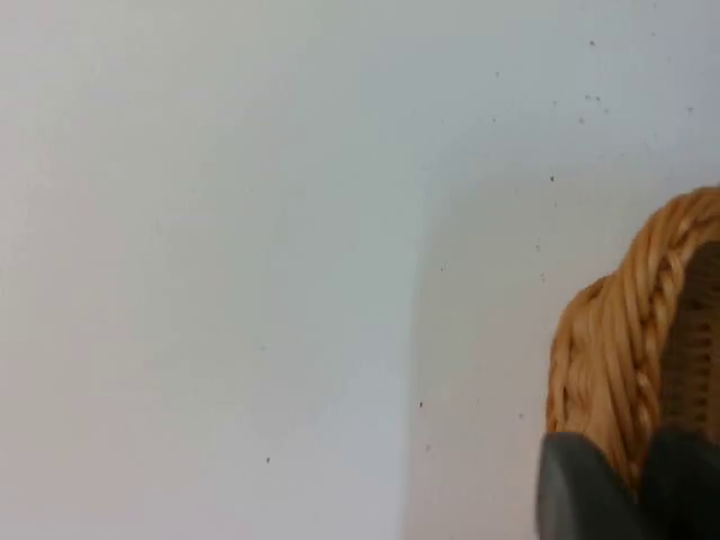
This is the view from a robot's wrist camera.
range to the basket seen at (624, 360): 17.7 cm
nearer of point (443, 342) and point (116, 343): Point (116, 343)
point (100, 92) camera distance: 19.1 cm
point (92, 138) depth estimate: 19.1 cm
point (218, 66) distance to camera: 20.2 cm
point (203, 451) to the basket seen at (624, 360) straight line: 11.9 cm
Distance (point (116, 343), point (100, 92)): 6.9 cm
